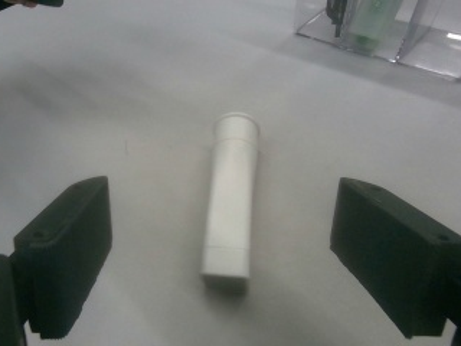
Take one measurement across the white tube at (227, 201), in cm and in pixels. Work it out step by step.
True size ≈ 1.9 cm
Edges: (208, 200), (251, 204)
Apparent size = √((251 - 208)² + (204 - 200)²) = 43 px
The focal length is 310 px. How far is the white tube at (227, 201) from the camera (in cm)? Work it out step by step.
Depth = focal length × true size / apparent size = 310 × 1.9 / 43 = 13.7 cm
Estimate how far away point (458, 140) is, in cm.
16.9
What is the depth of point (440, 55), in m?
0.194
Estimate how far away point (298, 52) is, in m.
0.242
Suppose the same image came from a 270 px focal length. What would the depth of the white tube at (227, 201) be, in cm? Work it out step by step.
Depth = focal length × true size / apparent size = 270 × 1.9 / 43 = 11.9 cm
